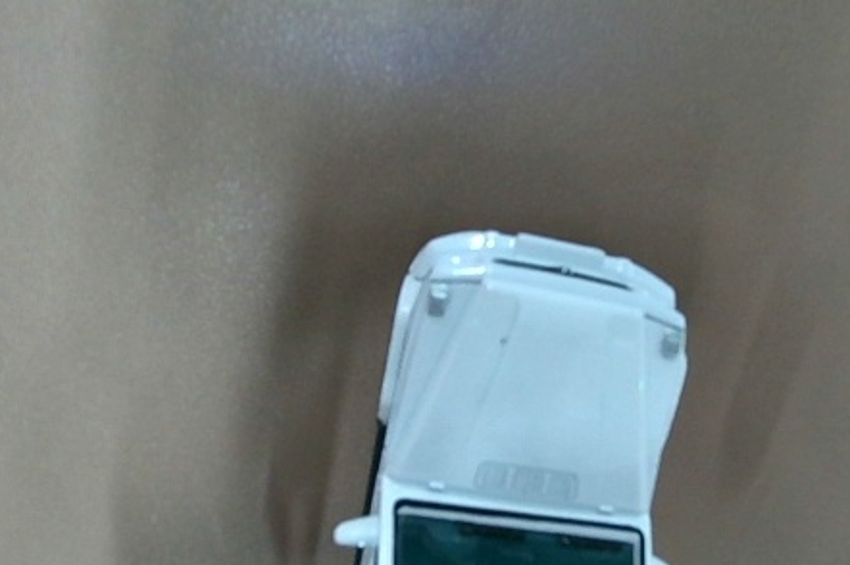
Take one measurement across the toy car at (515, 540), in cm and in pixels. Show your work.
Real size ≈ 5.0 cm
Opposite edges: (339, 525), (652, 552)
Size in pixels = sqrt((652 - 339)^2 + (552 - 525)^2) = 314 px
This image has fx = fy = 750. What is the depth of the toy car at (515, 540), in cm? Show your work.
Depth = focal length * real size / size in pixels = 750 * 5.0 / 314 = 11.9 cm
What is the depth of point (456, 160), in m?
0.137
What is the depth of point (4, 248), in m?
0.131
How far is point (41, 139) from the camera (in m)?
0.126
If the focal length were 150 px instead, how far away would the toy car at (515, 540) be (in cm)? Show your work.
Depth = focal length * real size / size in pixels = 150 * 5.0 / 314 = 2.4 cm
